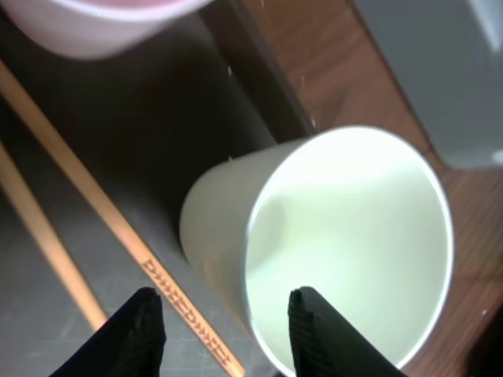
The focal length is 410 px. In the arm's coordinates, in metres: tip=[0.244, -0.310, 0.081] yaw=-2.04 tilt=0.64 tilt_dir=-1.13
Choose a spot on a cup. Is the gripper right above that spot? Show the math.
Cup: at (318, 213)
Spot straight below the gripper: (134, 249)
Error right in the image ≈ 0.075 m
Error up in the image ≈ 0.015 m
Image right, in the arm's axes = (cos(yaw), sin(yaw)) = (cos(-2.04), sin(-2.04)) = (-0.452, -0.892)
Image up, in the arm's axes = (-sin(yaw), cos(yaw)) = (0.892, -0.452)
Move = error right * image right + error up * image up = 0.075 * (-0.452, -0.892) + 0.015 * (0.892, -0.452) = (-0.021, -0.074) m
Target = tip + move = (0.244, -0.310) + (-0.021, -0.074) = (0.223, -0.384) m
Length of the move = sqrt((-0.021)^2 + (-0.074)^2) = 0.077 m
Lined up (within 0.02 m)? 0.077 >= 0.02, so no
